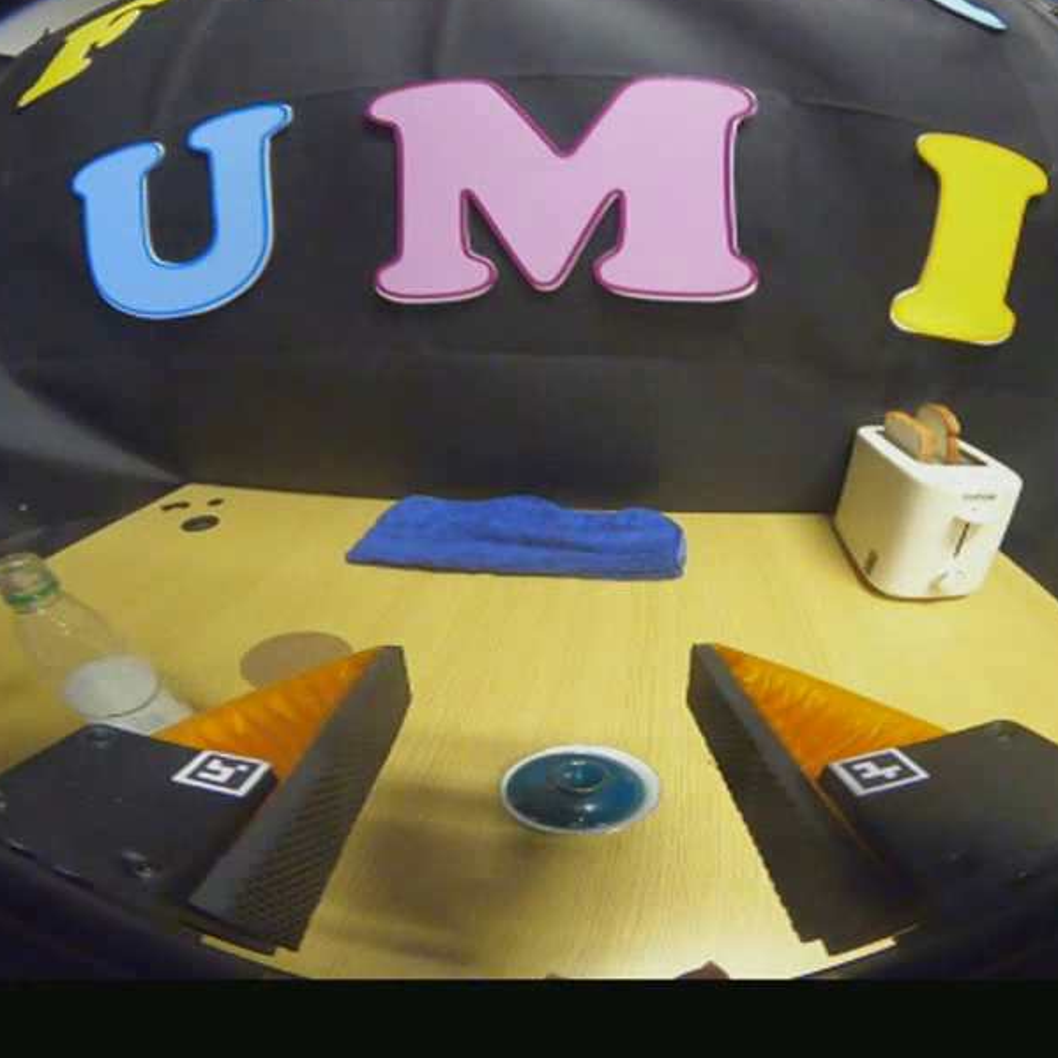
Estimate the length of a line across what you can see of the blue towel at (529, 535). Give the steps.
Real span ≈ 34.9 cm
Edges: (371, 528), (683, 543)
Span in pixels = √((683 − 371)² + (543 − 528)²) = 312 px
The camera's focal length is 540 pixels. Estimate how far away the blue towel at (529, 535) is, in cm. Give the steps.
Distance = focal length × real span ÷ span in pixels = 540 × 34.9 ÷ 312 = 60.4 cm
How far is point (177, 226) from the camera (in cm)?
44.7
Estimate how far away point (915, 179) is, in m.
0.35
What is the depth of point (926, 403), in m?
0.50
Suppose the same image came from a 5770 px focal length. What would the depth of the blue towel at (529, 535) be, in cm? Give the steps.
Distance = focal length × real span ÷ span in pixels = 5770 × 34.9 ÷ 312 = 645.4 cm
